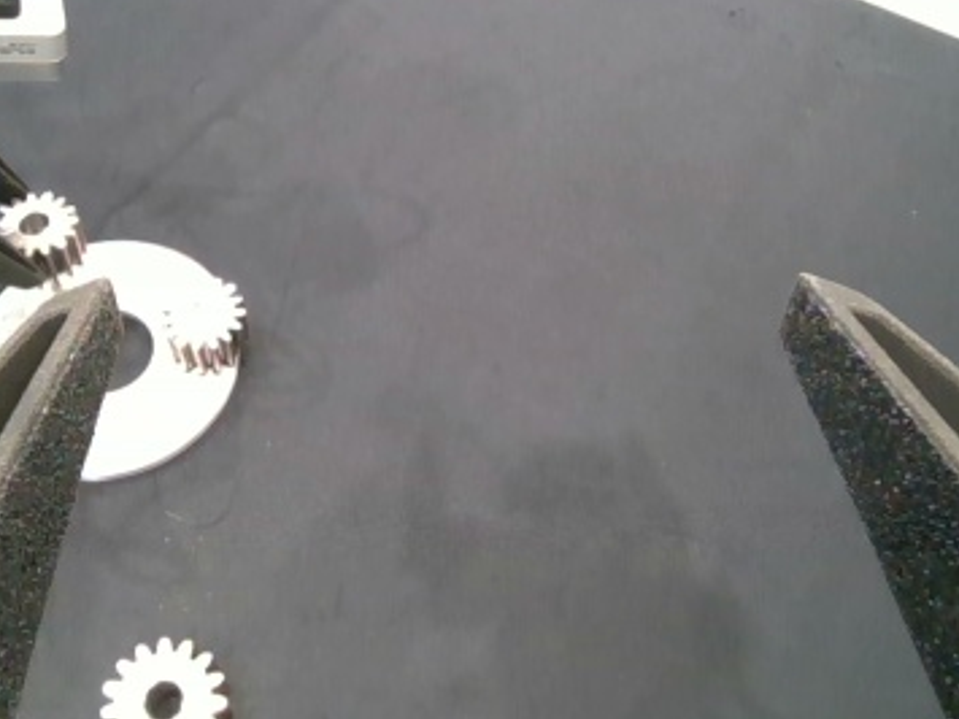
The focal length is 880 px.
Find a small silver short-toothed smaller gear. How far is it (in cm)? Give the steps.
Position in the image: (163, 709)
Opposite edges: (104, 717), (223, 693)
Apparent size = sqrt((223 - 104)^2 + (717 - 693)^2) = 121 px
Physical size: about 4.9 cm
Depth = focal length * physical size / apparent size = 880 * 4.9 / 121 = 35.6 cm
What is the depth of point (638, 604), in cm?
40.9
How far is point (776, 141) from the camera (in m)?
0.55
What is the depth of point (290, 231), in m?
0.51
